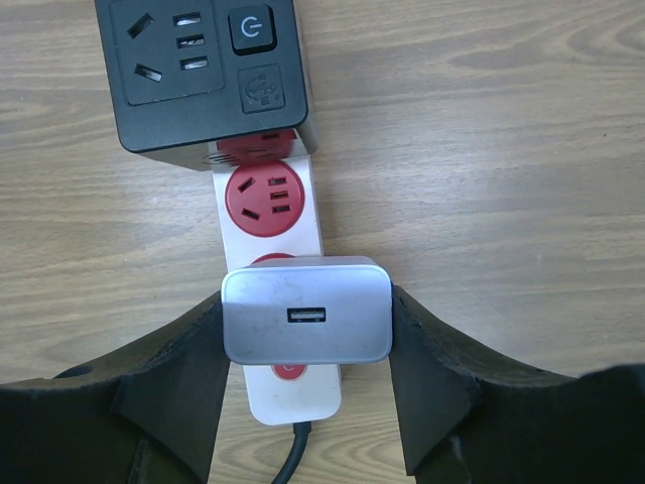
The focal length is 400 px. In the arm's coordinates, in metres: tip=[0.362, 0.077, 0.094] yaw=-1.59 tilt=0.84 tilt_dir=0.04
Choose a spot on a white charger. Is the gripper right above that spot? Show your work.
White charger: at (300, 310)
Spot straight below the gripper: (310, 296)
Error right in the picture ≈ 0.000 m
Error up in the picture ≈ 0.000 m
Picture right, in the arm's axes = (cos(yaw), sin(yaw)) = (cos(-1.59), sin(-1.59)) = (-0.019, -1.000)
Picture up, in the arm's axes = (-sin(yaw), cos(yaw)) = (1.000, -0.019)
Move = error right × picture right + error up × picture up = 0.000 × (-0.019, -1.000) + 0.000 × (1.000, -0.019) = (0.000, 0.000) m
Goal = tip + move = (0.362, 0.077) + (0.000, 0.000) = (0.362, 0.077) m
Length of the move = √(0.000² + 0.000²) = 0.000 m
Lined up (within 0.02 m)? 0.000 < 0.02, so yes
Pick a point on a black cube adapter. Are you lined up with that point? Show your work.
Black cube adapter: at (209, 80)
Spot straight below the gripper: (310, 296)
Error right in the picture ≈ -0.026 m
Error up in the picture ≈ 0.071 m
Picture right, in the arm's axes = (cos(yaw), sin(yaw)) = (cos(-1.59), sin(-1.59)) = (-0.019, -1.000)
Picture up, in the arm's axes = (-sin(yaw), cos(yaw)) = (1.000, -0.019)
Move = error right × picture right + error up × picture up = -0.026 × (-0.019, -1.000) + 0.071 × (1.000, -0.019) = (0.071, 0.025) m
Goal = tip + move = (0.362, 0.077) + (0.071, 0.025) = (0.433, 0.102) m
Length of the move = √(0.071² + 0.025²) = 0.075 m
Lined up (within 0.02 m)? 0.075 ≥ 0.02, so no
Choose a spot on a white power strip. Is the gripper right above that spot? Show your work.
White power strip: at (285, 393)
Spot straight below the gripper: (310, 296)
Error right in the picture ≈ -0.017 m
Error up in the picture ≈ -0.054 m
Picture right, in the arm's axes = (cos(yaw), sin(yaw)) = (cos(-1.59), sin(-1.59)) = (-0.019, -1.000)
Picture up, in the arm's axes = (-sin(yaw), cos(yaw)) = (1.000, -0.019)
Move = error right × picture right + error up × picture up = -0.017 × (-0.019, -1.000) + (-0.054) × (1.000, -0.019) = (-0.054, 0.018) m
Goal = tip + move = (0.362, 0.077) + (-0.054, 0.018) = (0.308, 0.095) m
Length of the move = √((-0.054)² + 0.018²) = 0.057 m
Lined up (within 0.02 m)? 0.057 ≥ 0.02, so no
